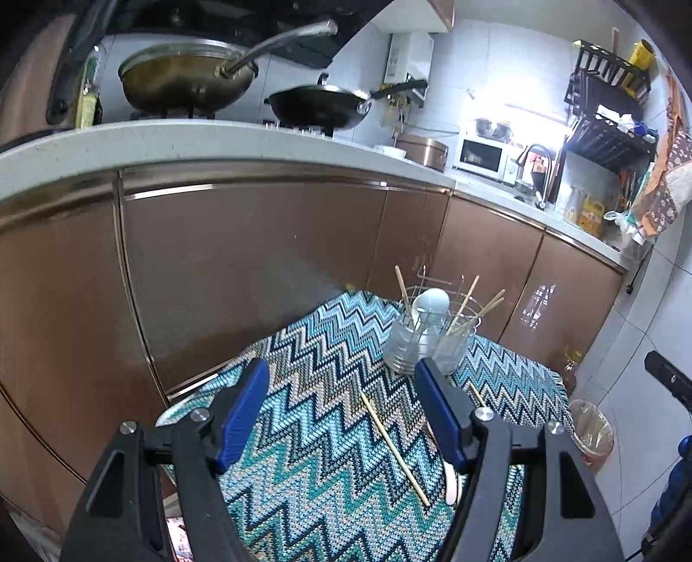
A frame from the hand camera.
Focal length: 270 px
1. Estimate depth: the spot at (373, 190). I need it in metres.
0.562
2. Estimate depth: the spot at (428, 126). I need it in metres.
1.449
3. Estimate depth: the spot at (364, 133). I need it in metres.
1.279
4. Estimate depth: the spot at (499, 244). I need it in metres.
0.982
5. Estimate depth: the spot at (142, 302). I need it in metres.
0.259
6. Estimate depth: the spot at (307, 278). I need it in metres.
0.510
